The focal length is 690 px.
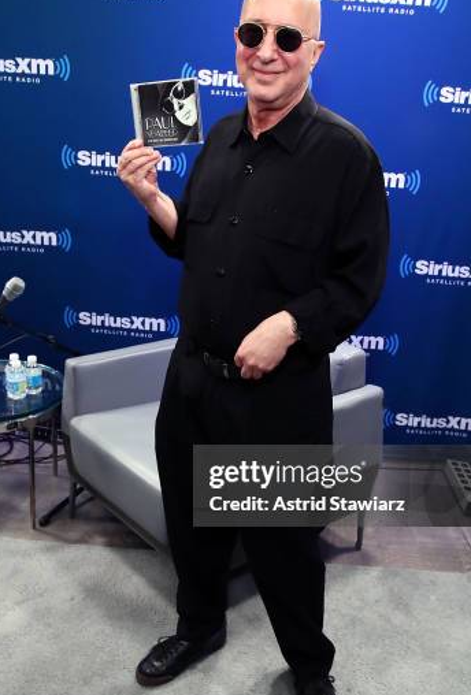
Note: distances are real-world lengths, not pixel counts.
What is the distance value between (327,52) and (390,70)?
25 centimetres

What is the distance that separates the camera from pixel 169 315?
307 centimetres

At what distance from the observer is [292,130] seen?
57.1 inches

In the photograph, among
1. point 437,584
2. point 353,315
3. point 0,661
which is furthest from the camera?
point 437,584

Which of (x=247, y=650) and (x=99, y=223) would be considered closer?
(x=247, y=650)

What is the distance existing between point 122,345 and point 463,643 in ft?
6.07

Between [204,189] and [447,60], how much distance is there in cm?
155

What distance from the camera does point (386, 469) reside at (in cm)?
311

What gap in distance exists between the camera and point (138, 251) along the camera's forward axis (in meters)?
2.97

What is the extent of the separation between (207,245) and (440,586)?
1472mm

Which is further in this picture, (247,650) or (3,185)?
(3,185)

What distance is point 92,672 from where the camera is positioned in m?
1.88

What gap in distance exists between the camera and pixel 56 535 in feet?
8.10

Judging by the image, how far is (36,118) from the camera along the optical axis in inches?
111

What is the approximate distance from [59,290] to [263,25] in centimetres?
194

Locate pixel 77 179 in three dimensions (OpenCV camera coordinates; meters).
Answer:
(-0.66, -0.70, 2.89)

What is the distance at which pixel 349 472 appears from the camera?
7.46ft

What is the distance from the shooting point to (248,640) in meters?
2.01

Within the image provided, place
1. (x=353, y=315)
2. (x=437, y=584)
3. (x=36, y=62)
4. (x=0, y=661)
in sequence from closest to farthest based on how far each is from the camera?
(x=353, y=315), (x=0, y=661), (x=437, y=584), (x=36, y=62)

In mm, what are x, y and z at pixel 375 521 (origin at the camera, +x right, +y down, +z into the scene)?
(545, 677, 2676)

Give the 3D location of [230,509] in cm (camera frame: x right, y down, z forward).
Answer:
(-1, 40, 170)

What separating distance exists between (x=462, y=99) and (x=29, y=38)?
1.70 m

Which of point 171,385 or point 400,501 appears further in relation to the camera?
point 400,501
